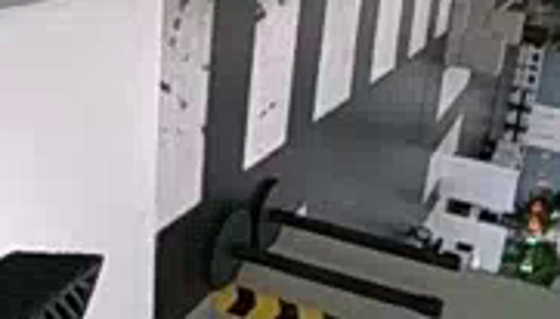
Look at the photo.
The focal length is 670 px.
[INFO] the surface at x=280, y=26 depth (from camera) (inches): 108.8
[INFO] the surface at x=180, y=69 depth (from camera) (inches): 84.9
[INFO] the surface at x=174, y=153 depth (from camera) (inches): 88.8
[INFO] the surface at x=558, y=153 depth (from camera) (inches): 574.0
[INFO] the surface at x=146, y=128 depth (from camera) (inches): 26.8
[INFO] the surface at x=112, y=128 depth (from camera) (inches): 24.8
